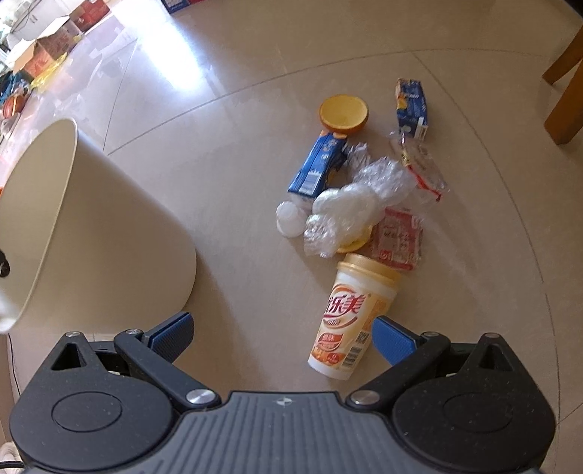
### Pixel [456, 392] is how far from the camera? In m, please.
About 0.051m from the camera.

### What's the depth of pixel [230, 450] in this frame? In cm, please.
Around 3.9cm.

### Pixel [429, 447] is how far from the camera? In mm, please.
It's roughly 36mm from the lens.

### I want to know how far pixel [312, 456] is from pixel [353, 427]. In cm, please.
Close to 1.2cm.

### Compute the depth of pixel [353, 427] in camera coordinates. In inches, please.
1.8in from the camera.

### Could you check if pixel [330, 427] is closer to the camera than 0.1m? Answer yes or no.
Yes.

